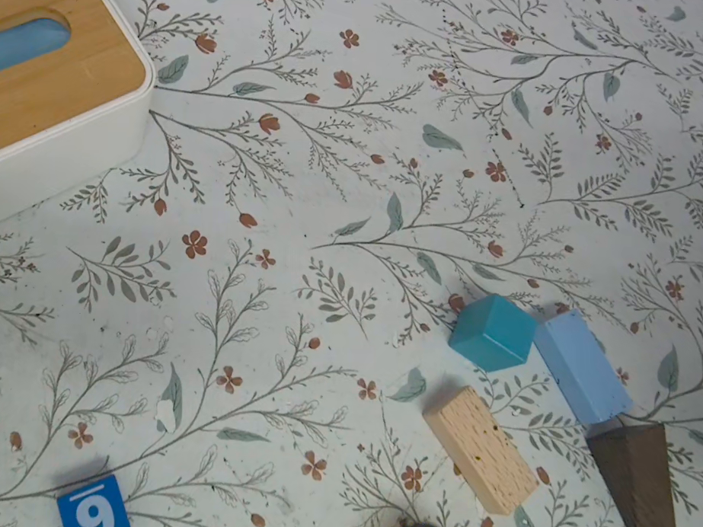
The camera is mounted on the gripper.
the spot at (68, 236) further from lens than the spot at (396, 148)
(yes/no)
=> No.
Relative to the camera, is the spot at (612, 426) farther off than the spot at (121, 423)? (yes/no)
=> Yes.
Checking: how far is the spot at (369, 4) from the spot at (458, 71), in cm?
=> Close to 8.7 centimeters.
